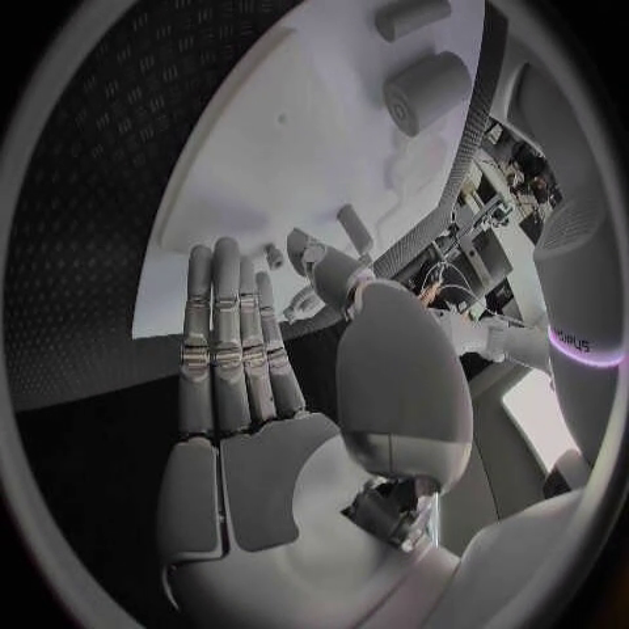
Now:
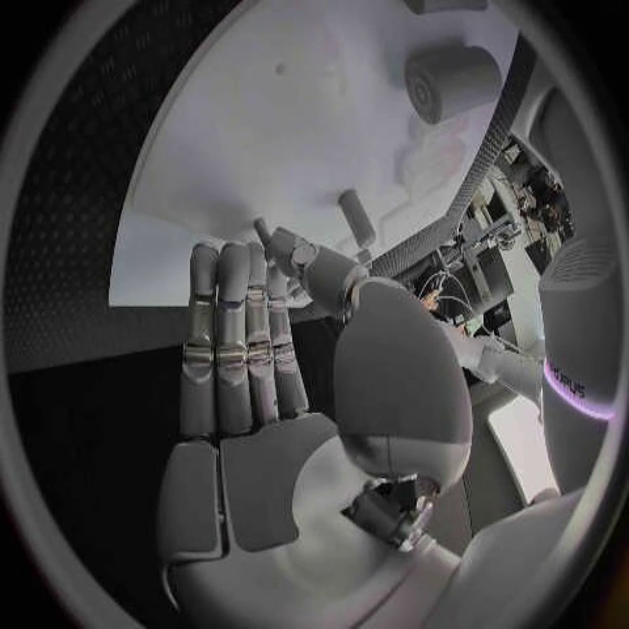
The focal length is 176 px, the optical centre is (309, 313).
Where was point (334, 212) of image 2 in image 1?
[335, 226]
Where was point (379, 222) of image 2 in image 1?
[375, 226]
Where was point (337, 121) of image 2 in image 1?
[332, 147]
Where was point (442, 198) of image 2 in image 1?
[431, 193]
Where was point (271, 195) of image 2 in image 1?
[280, 219]
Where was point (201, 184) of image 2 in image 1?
[220, 216]
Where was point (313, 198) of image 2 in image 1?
[316, 216]
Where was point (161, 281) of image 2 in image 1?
[181, 308]
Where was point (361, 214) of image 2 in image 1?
[359, 224]
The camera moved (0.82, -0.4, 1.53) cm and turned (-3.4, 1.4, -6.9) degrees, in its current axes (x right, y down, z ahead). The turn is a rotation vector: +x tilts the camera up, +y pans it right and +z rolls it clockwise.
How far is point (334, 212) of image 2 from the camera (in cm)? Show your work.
In image 1: (335, 226)
Lens distortion: too large to triangulate
Depth by eye ~ 16.6 cm
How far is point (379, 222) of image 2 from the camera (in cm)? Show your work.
In image 1: (375, 226)
Lens distortion: too large to triangulate
Depth by eye ~ 21.8 cm
